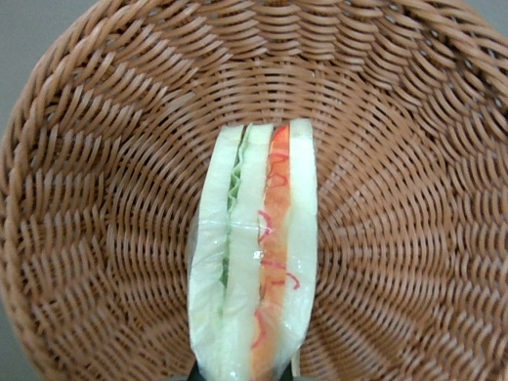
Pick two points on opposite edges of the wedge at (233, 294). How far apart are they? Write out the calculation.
Actual size ≈ 4.4 cm
Edges: (188, 294), (314, 294)
Size in pixels = 314 - 188 = 126 px
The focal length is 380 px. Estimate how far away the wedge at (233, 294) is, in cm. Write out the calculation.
Depth = focal length * actual size / size in pixels = 380 * 4.4 / 126 = 13.3 cm
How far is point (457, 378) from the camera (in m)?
0.22
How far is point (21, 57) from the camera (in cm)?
22.3
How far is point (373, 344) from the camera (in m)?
0.24
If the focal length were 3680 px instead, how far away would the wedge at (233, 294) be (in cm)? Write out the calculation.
Depth = focal length * actual size / size in pixels = 3680 * 4.4 / 126 = 128.5 cm
